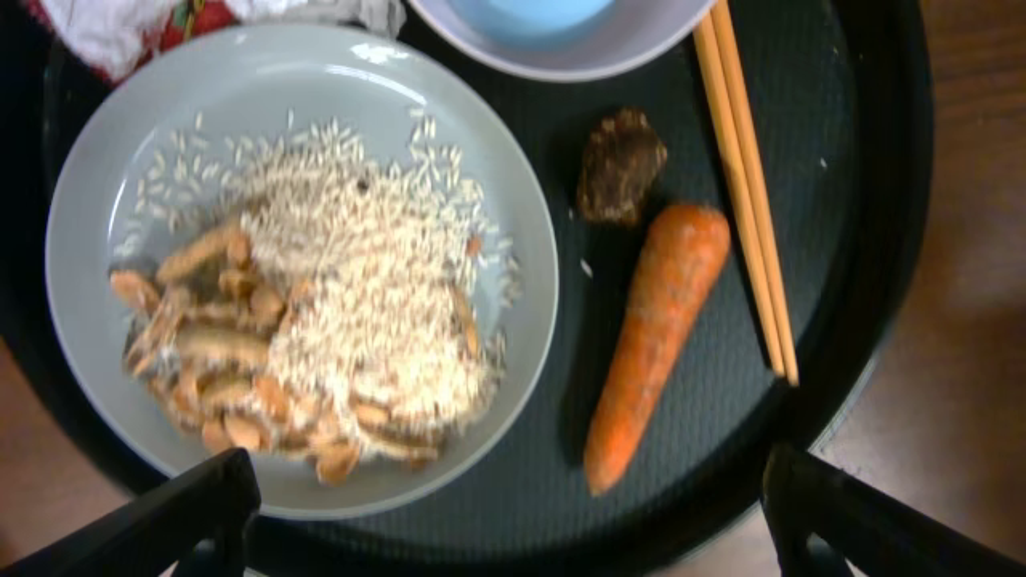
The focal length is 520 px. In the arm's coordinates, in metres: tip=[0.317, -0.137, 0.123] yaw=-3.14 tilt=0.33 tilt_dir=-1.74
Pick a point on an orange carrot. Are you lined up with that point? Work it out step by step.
Orange carrot: at (656, 335)
Going straight down, the gripper lands at: (493, 333)
Gap right in the image ~ 0.063 m
Gap up in the image ~ 0.003 m
Image right, in the arm's axes = (cos(yaw), sin(yaw)) = (cos(-3.14), sin(-3.14)) = (-1.000, -0.002)
Image up, in the arm's axes = (-sin(yaw), cos(yaw)) = (0.002, -1.000)
Move = gap right * image right + gap up * image up = 0.063 * (-1.000, -0.002) + 0.003 * (0.002, -1.000) = (-0.063, -0.003) m
Target = tip + move = (0.317, -0.137) + (-0.063, -0.003) = (0.254, -0.140) m
Distance to move = sqrt((-0.063)**2 + (-0.003)**2) = 0.063 m
Lined up (within 0.02 m)? 0.063 >= 0.02, so no
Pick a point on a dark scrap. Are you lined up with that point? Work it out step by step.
Dark scrap: at (619, 165)
Going straight down, the gripper lands at: (493, 333)
Gap right in the image ~ 0.046 m
Gap up in the image ~ 0.067 m
Image right, in the arm's axes = (cos(yaw), sin(yaw)) = (cos(-3.14), sin(-3.14)) = (-1.000, -0.002)
Image up, in the arm's axes = (-sin(yaw), cos(yaw)) = (0.002, -1.000)
Move = gap right * image right + gap up * image up = 0.046 * (-1.000, -0.002) + 0.067 * (0.002, -1.000) = (-0.046, -0.067) m
Target = tip + move = (0.317, -0.137) + (-0.046, -0.067) = (0.271, -0.204) m
Distance to move = sqrt((-0.046)**2 + (-0.067)**2) = 0.081 m
Lined up (within 0.02 m)? 0.081 >= 0.02, so no
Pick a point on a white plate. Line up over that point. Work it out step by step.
White plate: at (420, 117)
Going straight down, the gripper lands at: (493, 333)
Gap right in the image ~ -0.030 m
Gap up in the image ~ 0.086 m
Image right, in the arm's axes = (cos(yaw), sin(yaw)) = (cos(-3.14), sin(-3.14)) = (-1.000, -0.002)
Image up, in the arm's axes = (-sin(yaw), cos(yaw)) = (0.002, -1.000)
Move = gap right * image right + gap up * image up = -0.030 * (-1.000, -0.002) + 0.086 * (0.002, -1.000) = (0.030, -0.086) m
Target = tip + move = (0.317, -0.137) + (0.030, -0.086) = (0.347, -0.223) m
Distance to move = sqrt(0.030**2 + (-0.086)**2) = 0.091 m
Lined up already (within 0.02 m)? 0.091 >= 0.02, so no
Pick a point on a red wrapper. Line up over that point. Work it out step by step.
Red wrapper: at (111, 29)
Going straight down, the gripper lands at: (493, 333)
Gap right in the image ~ -0.136 m
Gap up in the image ~ 0.111 m
Image right, in the arm's axes = (cos(yaw), sin(yaw)) = (cos(-3.14), sin(-3.14)) = (-1.000, -0.002)
Image up, in the arm's axes = (-sin(yaw), cos(yaw)) = (0.002, -1.000)
Move = gap right * image right + gap up * image up = -0.136 * (-1.000, -0.002) + 0.111 * (0.002, -1.000) = (0.136, -0.111) m
Target = tip + move = (0.317, -0.137) + (0.136, -0.111) = (0.453, -0.248) m
Distance to move = sqrt(0.136**2 + (-0.111)**2) = 0.176 m
Lined up already (within 0.02 m)? 0.176 >= 0.02, so no
